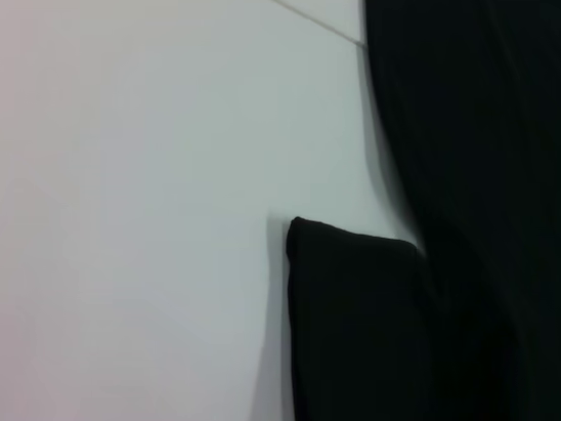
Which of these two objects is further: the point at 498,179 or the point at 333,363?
the point at 498,179

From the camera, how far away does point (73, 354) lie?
0.612 ft

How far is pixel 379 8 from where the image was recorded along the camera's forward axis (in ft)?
1.32

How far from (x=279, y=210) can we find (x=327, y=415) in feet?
0.28

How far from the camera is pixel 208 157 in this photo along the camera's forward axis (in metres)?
0.26

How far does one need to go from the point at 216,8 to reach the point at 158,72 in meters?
0.07

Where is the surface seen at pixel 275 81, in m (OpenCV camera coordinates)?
(-0.002, -0.064, 0.310)

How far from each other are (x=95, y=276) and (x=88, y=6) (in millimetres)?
128

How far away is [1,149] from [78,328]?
0.07 meters

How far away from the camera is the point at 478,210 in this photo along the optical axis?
334 mm

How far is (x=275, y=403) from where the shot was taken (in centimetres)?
21.5

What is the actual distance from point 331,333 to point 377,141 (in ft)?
0.42

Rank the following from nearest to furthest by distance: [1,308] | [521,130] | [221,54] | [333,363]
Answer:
[1,308]
[333,363]
[221,54]
[521,130]

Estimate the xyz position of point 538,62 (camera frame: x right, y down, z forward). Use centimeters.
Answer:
(19.7, -11.3, 48.4)

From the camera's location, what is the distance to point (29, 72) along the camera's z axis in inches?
9.16

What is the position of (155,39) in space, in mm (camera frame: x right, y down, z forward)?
(-56, -77, 279)

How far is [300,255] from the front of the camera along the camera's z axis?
255 millimetres

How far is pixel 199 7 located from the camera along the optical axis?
0.31m

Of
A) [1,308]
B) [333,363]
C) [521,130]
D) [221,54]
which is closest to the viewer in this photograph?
[1,308]

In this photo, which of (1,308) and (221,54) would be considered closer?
(1,308)

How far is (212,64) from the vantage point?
0.29 meters
